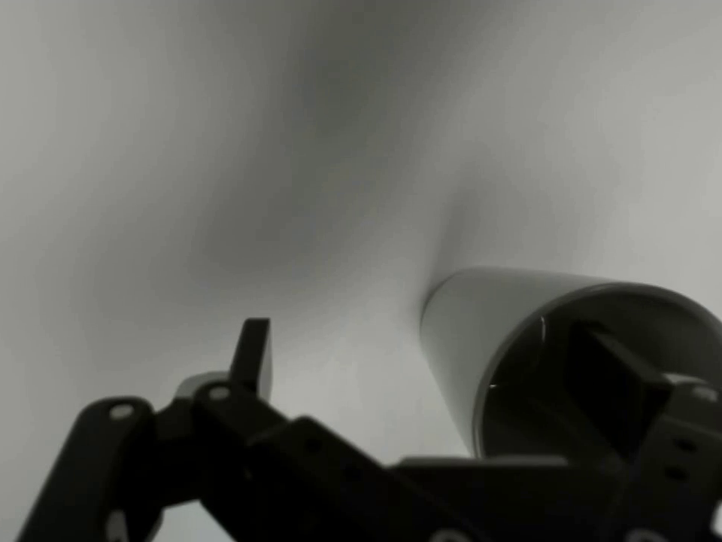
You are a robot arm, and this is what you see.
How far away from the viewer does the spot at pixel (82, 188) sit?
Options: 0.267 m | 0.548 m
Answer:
0.267 m
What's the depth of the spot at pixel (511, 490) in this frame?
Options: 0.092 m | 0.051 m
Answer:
0.092 m
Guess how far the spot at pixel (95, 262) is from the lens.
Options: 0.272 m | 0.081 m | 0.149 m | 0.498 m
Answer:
0.272 m
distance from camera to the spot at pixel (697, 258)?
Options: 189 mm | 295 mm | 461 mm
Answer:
295 mm
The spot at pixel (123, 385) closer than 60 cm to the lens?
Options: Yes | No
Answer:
Yes
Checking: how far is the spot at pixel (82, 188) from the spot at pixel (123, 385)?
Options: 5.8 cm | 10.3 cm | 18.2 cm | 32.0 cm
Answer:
10.3 cm
